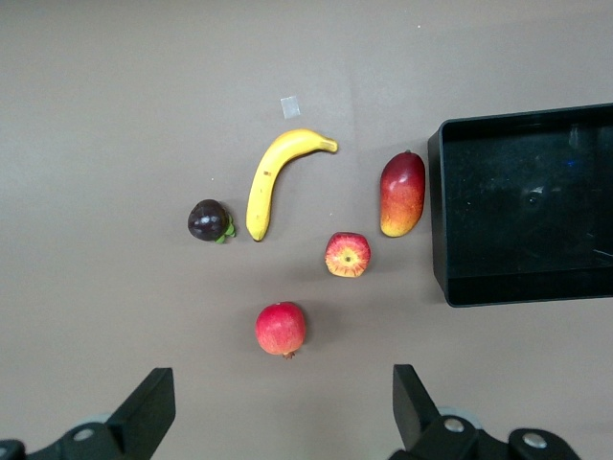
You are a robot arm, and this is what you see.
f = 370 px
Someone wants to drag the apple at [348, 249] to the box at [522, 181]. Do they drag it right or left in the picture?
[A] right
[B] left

A

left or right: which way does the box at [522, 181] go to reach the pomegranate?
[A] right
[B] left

B

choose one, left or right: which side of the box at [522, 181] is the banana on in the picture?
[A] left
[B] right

A

